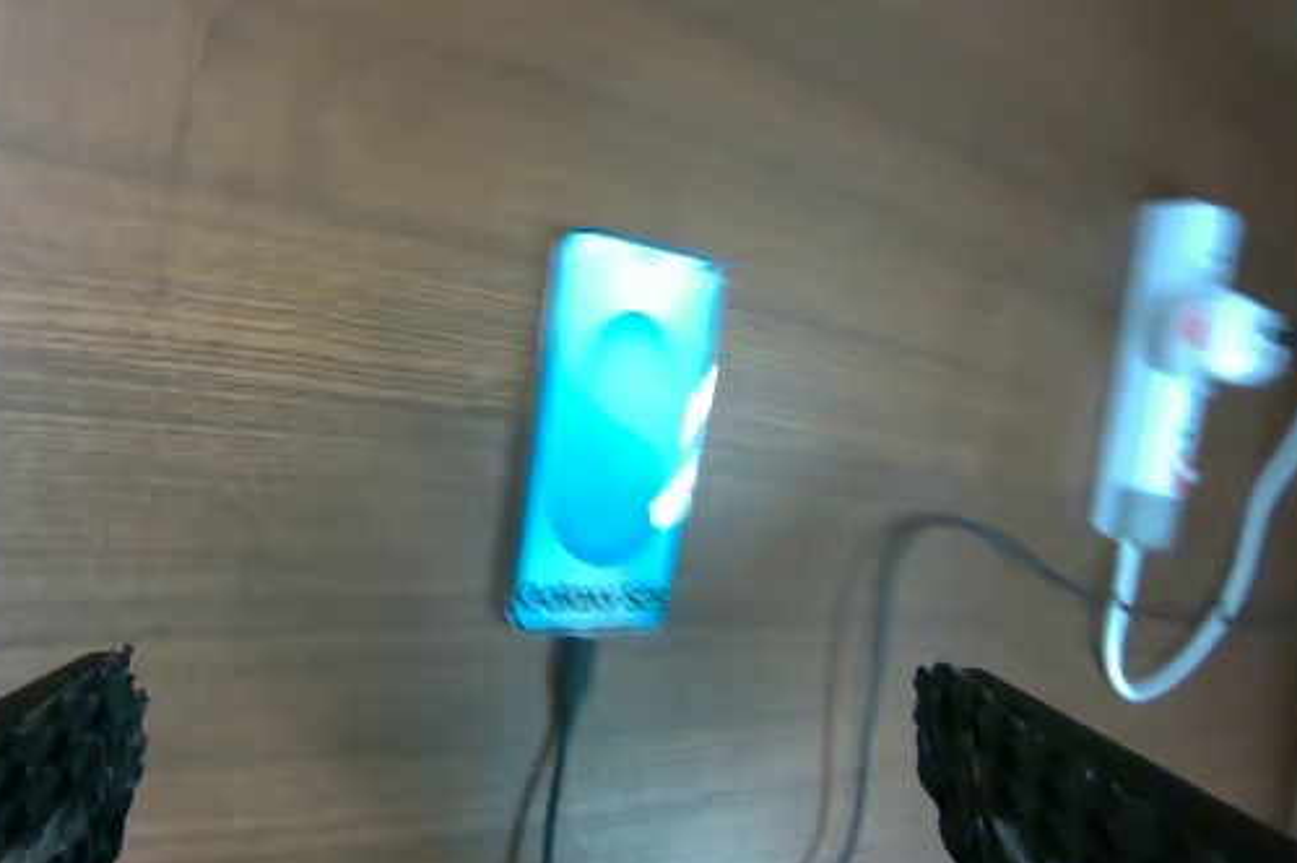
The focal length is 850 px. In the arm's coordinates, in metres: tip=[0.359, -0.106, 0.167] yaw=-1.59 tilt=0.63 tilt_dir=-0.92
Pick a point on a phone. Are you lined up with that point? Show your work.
Phone: pixel (635, 295)
Spot straight below the gripper: (243, 468)
Gap right in the image ≈ 0.136 m
Gap up in the image ≈ 0.057 m
Image right, in the arm's axes = (cos(yaw), sin(yaw)) = (cos(-1.59), sin(-1.59)) = (-0.019, -1.000)
Image up, in the arm's axes = (-sin(yaw), cos(yaw)) = (1.000, -0.019)
Move = gap right · image right + gap up · image up = 0.136 · (-0.019, -1.000) + 0.057 · (1.000, -0.019) = (0.054, -0.137) m
Goal = tip + move = (0.359, -0.106) + (0.054, -0.137) = (0.413, -0.243) m
Distance to move = √(0.054² + (-0.137)²) = 0.147 m
Lined up (within 0.02 m)? 0.147 ≥ 0.02, so no
